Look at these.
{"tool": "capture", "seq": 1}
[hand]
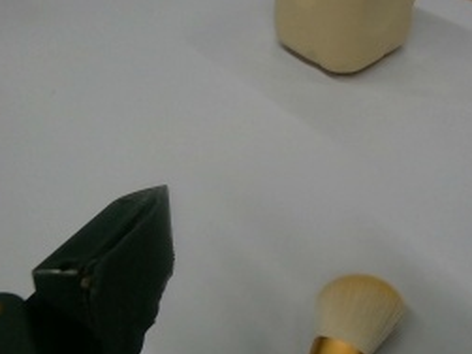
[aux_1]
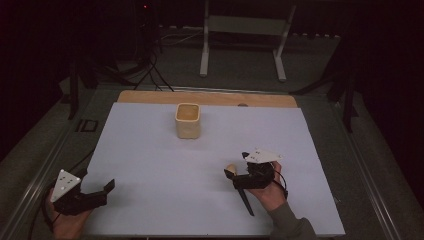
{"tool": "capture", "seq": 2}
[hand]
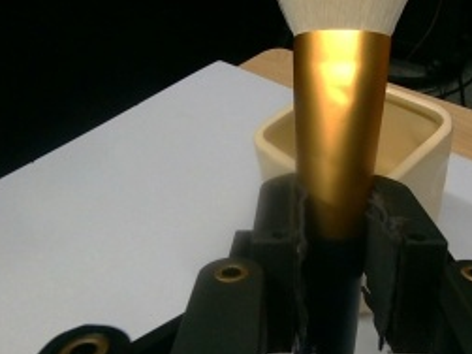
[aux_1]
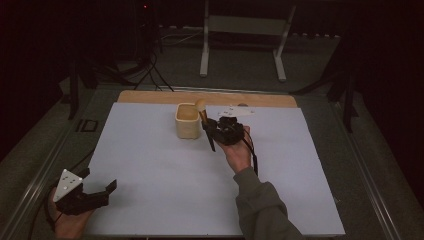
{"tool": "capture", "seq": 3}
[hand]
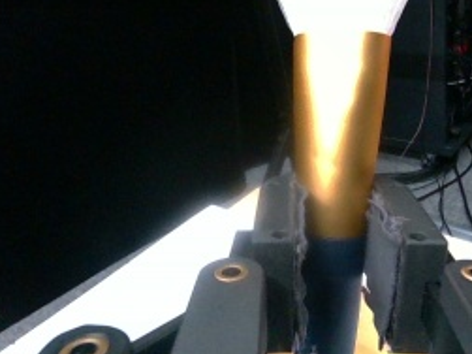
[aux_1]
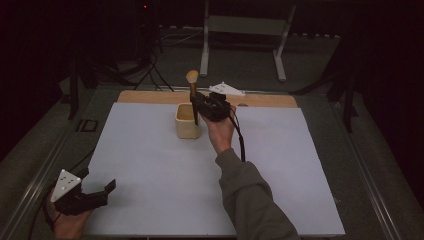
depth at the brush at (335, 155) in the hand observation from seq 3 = 3.5 in
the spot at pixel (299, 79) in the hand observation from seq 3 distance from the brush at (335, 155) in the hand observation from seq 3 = 0.7 in
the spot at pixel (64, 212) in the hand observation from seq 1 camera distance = 9.2 in
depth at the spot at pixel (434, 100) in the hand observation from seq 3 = 54.6 in
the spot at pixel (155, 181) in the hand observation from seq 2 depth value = 15.1 in
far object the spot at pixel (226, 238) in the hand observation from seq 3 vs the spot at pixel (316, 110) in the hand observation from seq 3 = The spot at pixel (226, 238) in the hand observation from seq 3
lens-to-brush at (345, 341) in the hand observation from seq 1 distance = 6.0 in
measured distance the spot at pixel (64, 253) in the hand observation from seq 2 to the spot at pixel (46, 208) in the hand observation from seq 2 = 2.7 in
